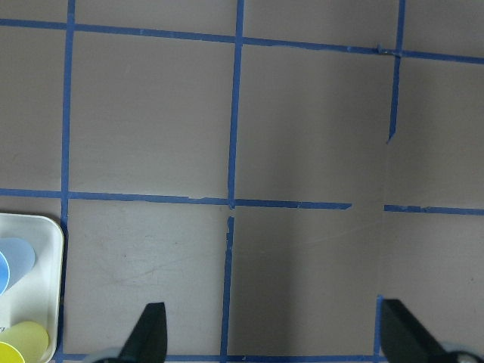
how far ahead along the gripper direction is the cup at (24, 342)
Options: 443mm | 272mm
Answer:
272mm
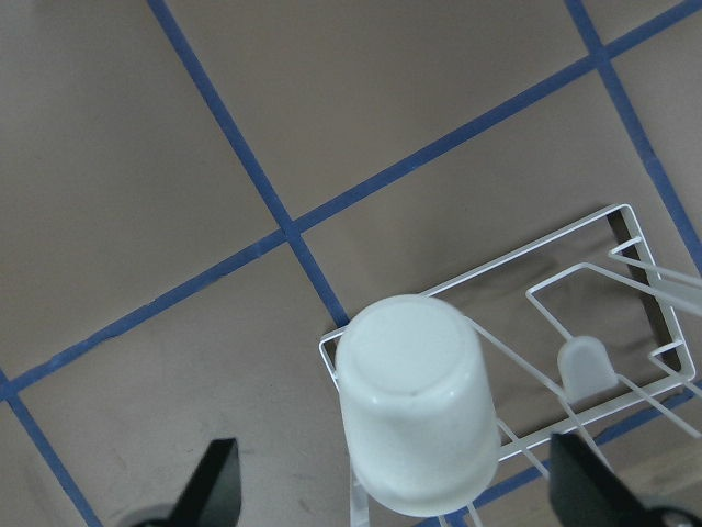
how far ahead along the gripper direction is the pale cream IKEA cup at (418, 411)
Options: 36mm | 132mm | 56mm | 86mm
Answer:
36mm
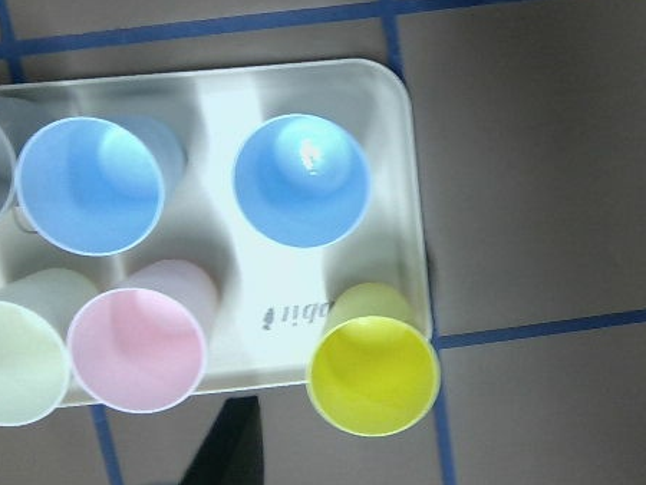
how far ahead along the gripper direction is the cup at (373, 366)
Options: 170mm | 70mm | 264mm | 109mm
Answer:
264mm
